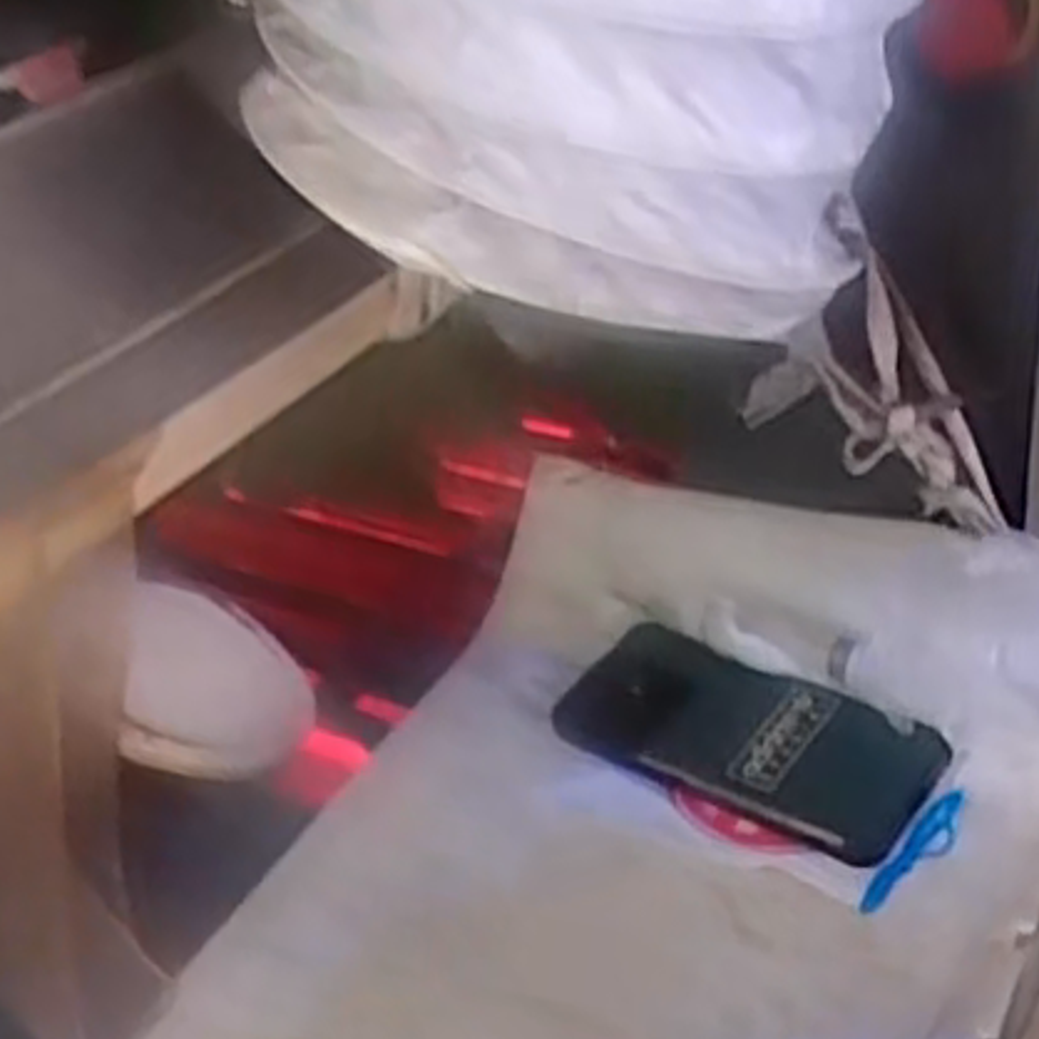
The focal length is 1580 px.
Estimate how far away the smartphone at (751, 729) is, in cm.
68.0
